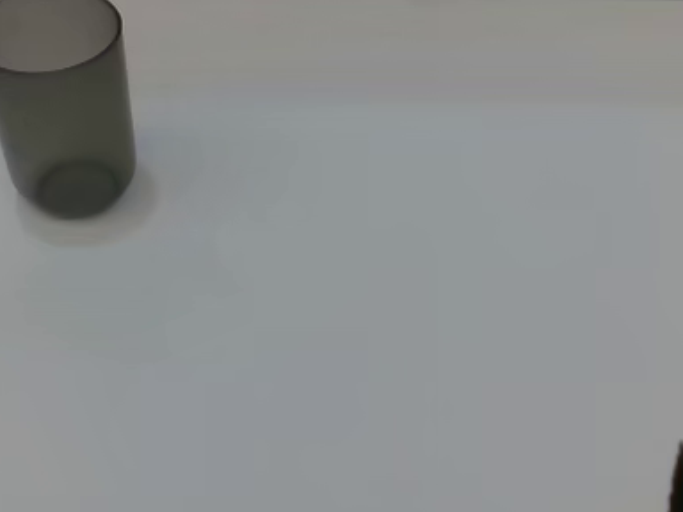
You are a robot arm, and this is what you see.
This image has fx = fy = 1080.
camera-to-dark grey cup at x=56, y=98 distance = 45 centimeters.
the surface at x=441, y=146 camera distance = 56 centimeters.
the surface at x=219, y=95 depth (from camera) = 58 centimeters.
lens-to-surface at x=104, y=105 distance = 47 centimeters.
